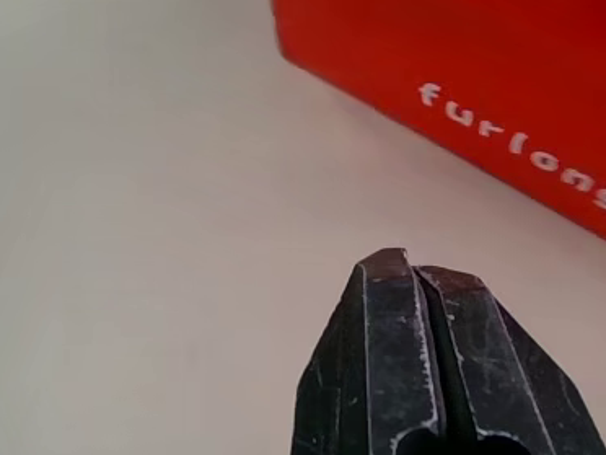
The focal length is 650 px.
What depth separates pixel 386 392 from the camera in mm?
63

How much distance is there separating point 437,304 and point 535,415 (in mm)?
19

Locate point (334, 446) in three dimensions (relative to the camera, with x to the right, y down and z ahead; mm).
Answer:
(3, 21, 62)

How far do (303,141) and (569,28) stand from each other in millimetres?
80

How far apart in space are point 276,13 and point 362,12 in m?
0.033

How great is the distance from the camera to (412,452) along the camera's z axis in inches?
2.33

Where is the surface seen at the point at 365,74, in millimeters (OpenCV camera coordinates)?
(17, -41, 174)

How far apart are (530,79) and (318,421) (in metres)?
0.100

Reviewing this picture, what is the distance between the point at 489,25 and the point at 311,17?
51 millimetres

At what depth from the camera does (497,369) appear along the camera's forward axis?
6.6 cm

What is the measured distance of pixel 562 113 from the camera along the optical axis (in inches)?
5.43

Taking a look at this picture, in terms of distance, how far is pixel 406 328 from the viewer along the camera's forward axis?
0.071 metres

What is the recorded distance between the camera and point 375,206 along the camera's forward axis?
0.168 m

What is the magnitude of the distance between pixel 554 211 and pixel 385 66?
5.9 cm

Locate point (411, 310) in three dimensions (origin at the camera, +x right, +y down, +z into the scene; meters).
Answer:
(0.013, 0.010, 0.074)

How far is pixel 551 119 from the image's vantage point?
0.464 feet

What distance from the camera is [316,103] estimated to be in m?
0.185

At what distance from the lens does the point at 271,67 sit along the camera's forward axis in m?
0.192
